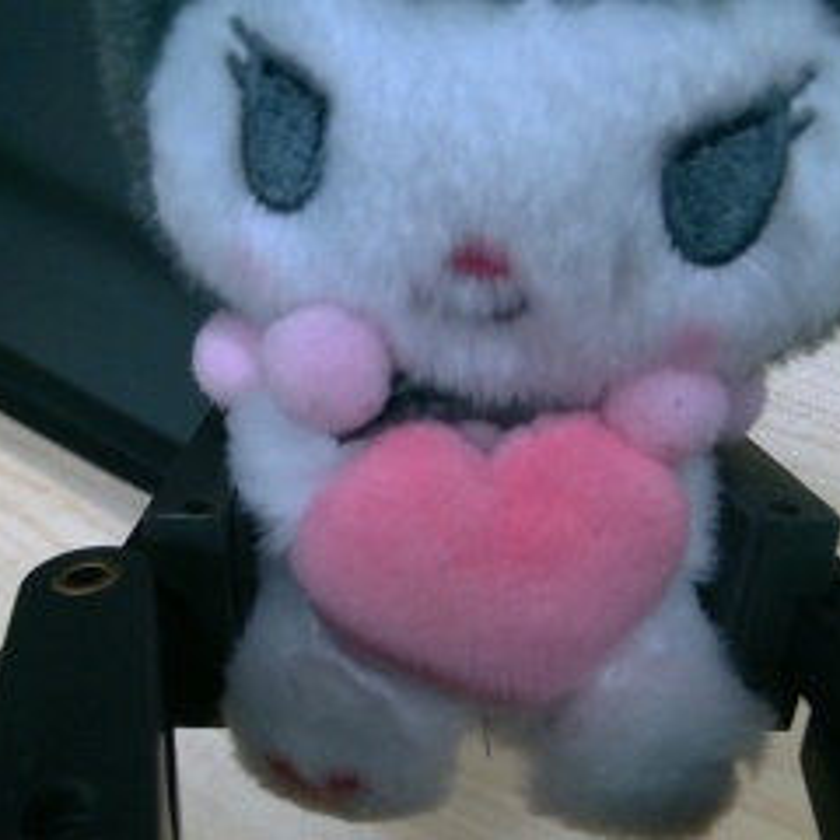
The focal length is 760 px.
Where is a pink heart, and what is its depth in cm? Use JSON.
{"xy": [484, 565], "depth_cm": 7.0}
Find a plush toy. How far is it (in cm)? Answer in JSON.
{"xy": [523, 208], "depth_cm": 5.9}
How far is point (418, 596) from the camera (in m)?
0.07
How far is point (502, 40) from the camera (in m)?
0.06
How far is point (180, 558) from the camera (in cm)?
7.6
